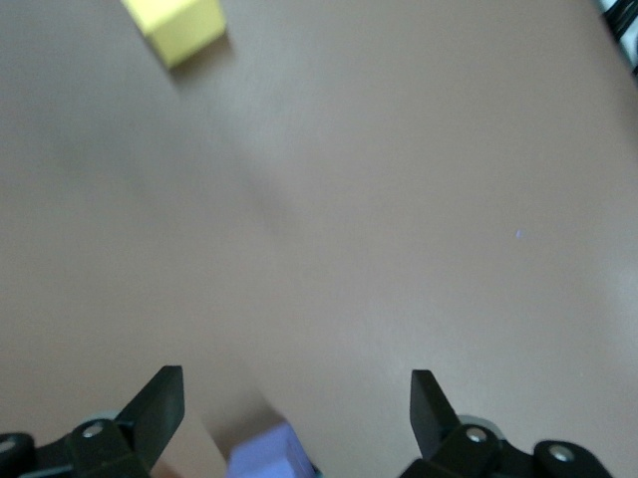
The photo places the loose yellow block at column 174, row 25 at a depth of 0.308 meters.
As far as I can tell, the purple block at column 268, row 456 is 0.319 meters from the camera.
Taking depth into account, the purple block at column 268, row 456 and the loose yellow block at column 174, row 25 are 0.361 meters apart.
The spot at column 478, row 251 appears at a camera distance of 0.372 meters.
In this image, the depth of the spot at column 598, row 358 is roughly 0.380 meters.
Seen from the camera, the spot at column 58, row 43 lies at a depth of 0.348 meters.
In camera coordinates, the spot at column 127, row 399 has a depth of 0.355 meters.
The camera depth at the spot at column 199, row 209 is 0.356 meters.
